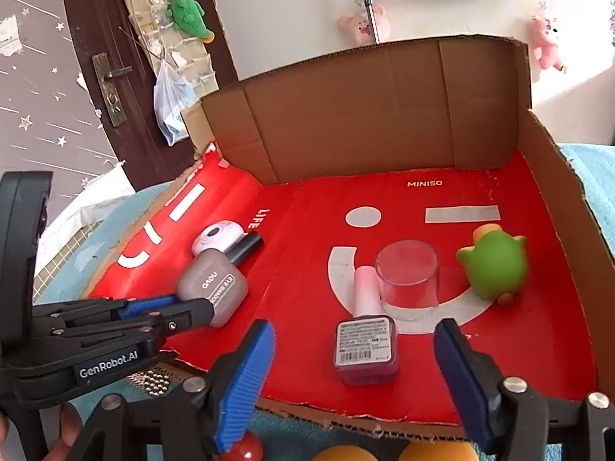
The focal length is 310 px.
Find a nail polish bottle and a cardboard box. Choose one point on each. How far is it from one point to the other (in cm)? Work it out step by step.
Nail polish bottle: pixel (364, 339), depth ≈ 16.1 cm
Cardboard box: pixel (448, 103), depth ≈ 26.1 cm
Offset in the image plane ≈ 20.4 cm
Depth offset = 26.1 - 16.1 = 10.0 cm
Straight-line distance = sqrt(offset in the image plane^2 + depth offset^2) = sqrt(20.4^2 + 10.0^2) = 22.7 cm
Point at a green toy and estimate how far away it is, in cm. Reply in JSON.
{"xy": [496, 267], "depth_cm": 16.9}
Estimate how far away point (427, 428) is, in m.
0.103
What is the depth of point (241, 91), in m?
0.301
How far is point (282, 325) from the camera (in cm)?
20.5
